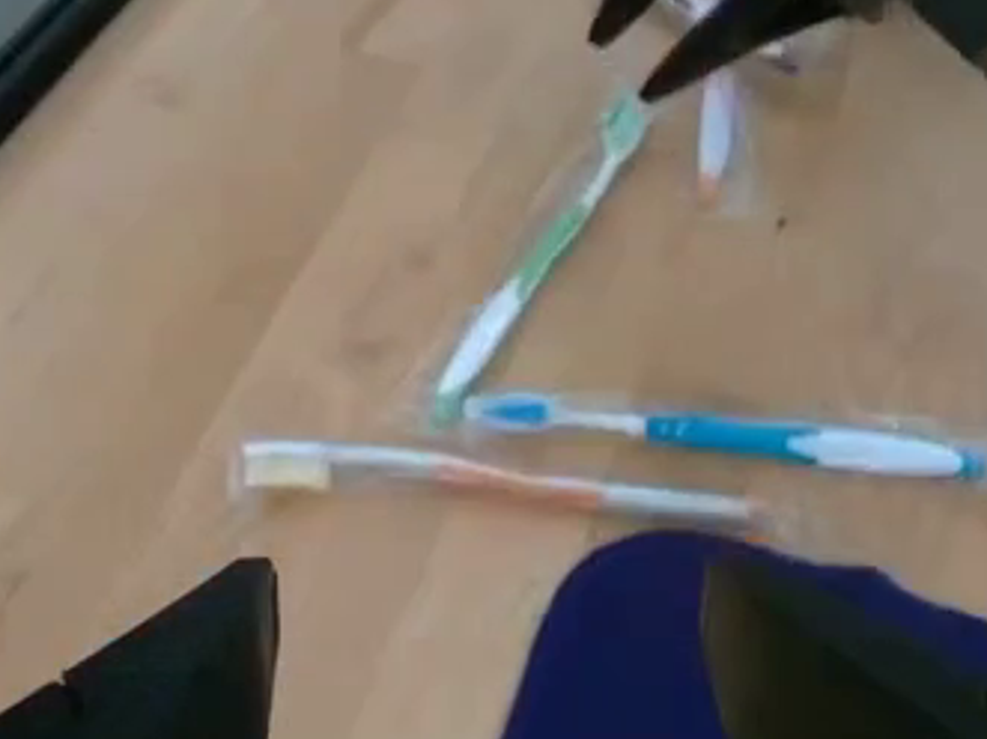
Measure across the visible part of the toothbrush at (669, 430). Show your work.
True span ≈ 18.3 cm
Edges: (463, 409), (985, 463)
Span in pixels = sqrt((985 - 463)^2 + (463 - 409)^2) = 525 px
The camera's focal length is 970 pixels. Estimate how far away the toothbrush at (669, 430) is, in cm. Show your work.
Distance from the camera = focal length * true span / span in pixels = 970 * 18.3 / 525 = 33.8 cm
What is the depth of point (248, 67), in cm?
45.5
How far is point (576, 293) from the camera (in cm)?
38.1
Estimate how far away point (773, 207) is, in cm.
40.3
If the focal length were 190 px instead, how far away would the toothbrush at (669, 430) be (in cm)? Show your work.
Distance from the camera = focal length * true span / span in pixels = 190 * 18.3 / 525 = 6.6 cm
